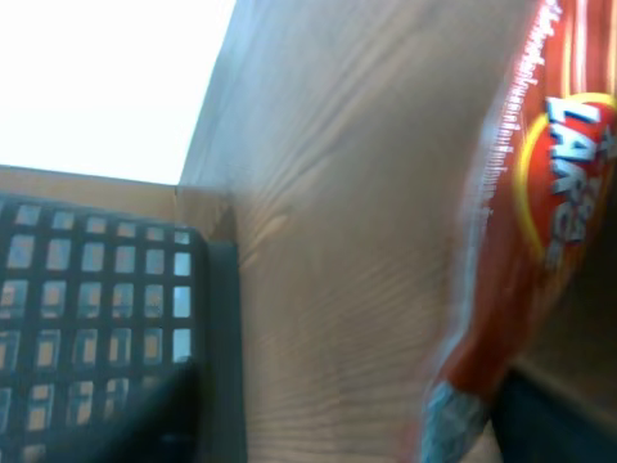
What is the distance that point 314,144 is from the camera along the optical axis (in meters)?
0.256

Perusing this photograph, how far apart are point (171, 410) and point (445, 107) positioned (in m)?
0.133

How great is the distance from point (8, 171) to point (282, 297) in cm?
69.3

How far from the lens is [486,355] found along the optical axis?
0.083m

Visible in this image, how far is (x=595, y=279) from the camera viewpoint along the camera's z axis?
0.328ft

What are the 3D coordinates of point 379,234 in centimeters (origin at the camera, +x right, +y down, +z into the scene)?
(3.3, 0.1, 18.8)

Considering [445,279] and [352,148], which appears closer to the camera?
[445,279]

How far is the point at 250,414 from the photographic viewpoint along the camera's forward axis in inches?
13.26

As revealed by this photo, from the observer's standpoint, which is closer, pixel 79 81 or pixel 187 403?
pixel 187 403

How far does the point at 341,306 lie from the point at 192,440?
130 mm

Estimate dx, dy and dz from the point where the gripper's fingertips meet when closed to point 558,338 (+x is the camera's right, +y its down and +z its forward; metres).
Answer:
(0.061, -0.004, 0.013)

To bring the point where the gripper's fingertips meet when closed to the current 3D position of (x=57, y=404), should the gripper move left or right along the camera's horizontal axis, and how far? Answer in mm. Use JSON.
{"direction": "left", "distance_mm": 171}

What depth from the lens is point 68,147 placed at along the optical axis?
72.8 cm

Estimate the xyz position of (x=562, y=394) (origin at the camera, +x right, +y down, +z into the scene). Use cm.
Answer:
(6.8, 4.4, 10.6)

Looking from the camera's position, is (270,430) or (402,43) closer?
(402,43)

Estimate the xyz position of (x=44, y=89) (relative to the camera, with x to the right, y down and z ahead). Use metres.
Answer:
(-0.371, -0.201, 0.616)

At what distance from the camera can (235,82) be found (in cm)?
44.0

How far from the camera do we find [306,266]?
25.6 centimetres

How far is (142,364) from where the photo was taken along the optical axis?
320 millimetres

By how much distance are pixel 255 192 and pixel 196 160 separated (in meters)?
0.302

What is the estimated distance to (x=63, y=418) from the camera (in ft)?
0.935

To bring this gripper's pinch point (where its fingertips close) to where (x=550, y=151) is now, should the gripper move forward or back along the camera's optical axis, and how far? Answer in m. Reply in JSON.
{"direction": "back", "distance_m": 0.018}

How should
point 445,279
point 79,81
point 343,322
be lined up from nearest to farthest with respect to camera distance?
point 445,279 < point 343,322 < point 79,81

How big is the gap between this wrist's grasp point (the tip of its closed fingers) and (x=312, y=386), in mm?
156

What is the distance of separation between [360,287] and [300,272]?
0.070 m

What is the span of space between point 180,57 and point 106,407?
1.527 ft

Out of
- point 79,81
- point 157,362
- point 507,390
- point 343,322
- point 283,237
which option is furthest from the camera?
point 79,81
